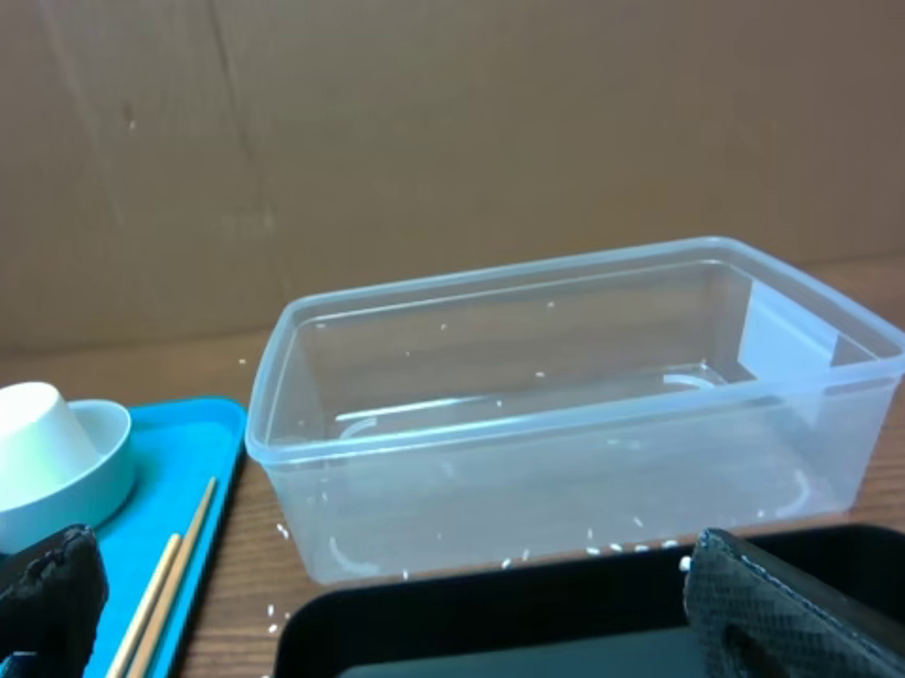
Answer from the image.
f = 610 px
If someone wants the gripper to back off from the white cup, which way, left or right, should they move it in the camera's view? right
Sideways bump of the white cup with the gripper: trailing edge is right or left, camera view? right
